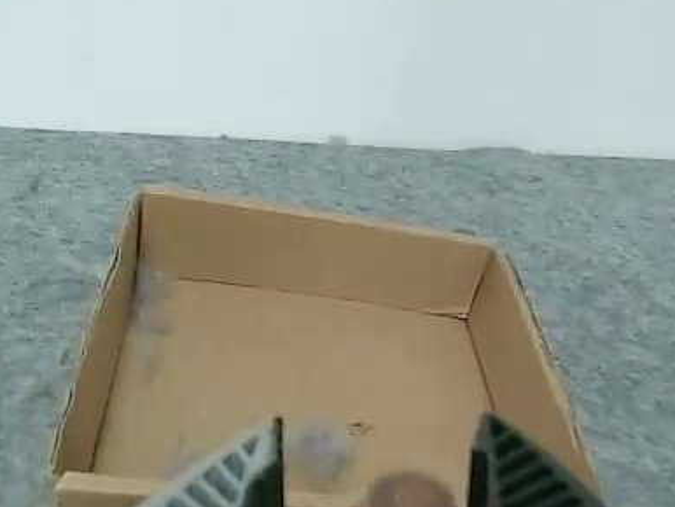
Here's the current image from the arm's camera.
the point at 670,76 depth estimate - 599 millimetres
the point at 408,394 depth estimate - 342 millimetres
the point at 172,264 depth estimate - 361 millimetres
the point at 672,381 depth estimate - 381 millimetres
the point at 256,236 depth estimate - 361 millimetres
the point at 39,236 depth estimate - 378 millimetres
